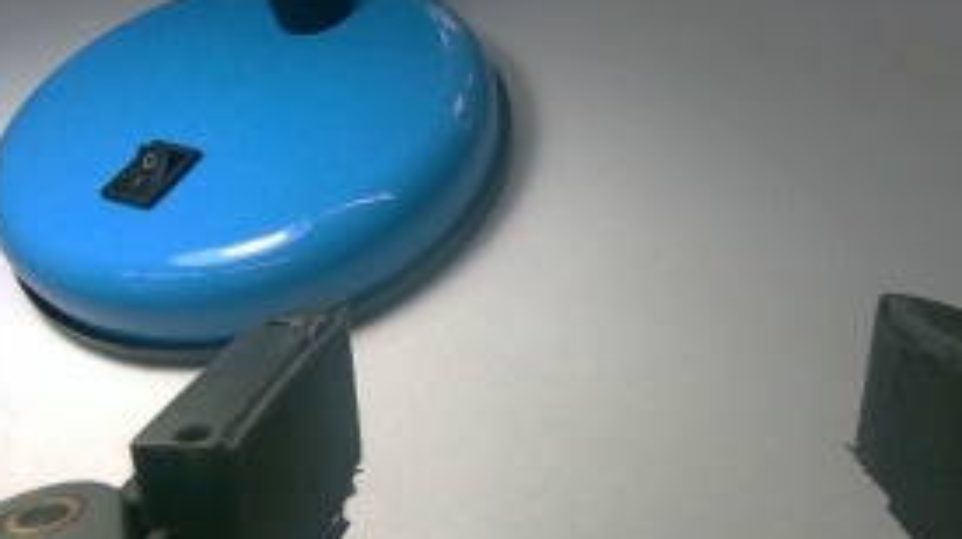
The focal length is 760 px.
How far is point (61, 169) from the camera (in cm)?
19.2
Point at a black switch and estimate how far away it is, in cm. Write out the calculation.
Position in the image: (152, 173)
Opposite edges: (124, 200), (181, 143)
Span in pixels = sqrt((181 - 124)^2 + (200 - 143)^2) = 81 px
Actual span ≈ 2.0 cm
Distance = focal length * actual span / span in pixels = 760 * 2.0 / 81 = 18.8 cm
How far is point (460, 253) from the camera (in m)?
0.194
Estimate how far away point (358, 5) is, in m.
0.222
